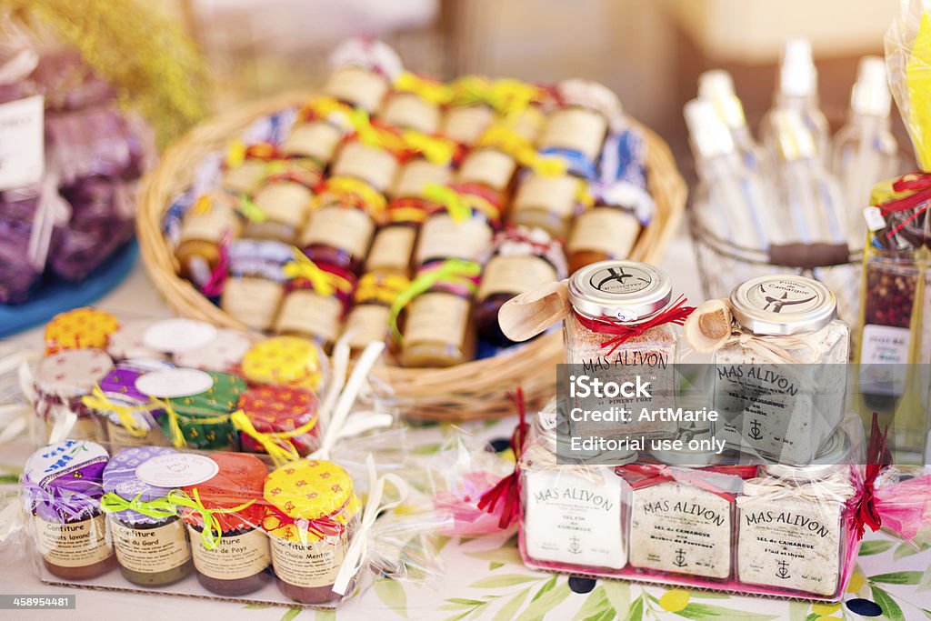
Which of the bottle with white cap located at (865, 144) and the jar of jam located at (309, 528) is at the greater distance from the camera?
bottle with white cap
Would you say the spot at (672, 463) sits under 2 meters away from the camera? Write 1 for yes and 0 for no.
1
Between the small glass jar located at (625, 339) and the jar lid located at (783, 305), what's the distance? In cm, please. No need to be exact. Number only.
8
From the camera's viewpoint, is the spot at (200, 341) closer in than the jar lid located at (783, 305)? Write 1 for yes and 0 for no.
0
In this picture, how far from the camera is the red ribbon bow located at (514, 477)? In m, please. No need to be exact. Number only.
0.78
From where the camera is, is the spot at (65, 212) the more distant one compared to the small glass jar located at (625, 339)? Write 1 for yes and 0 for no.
1
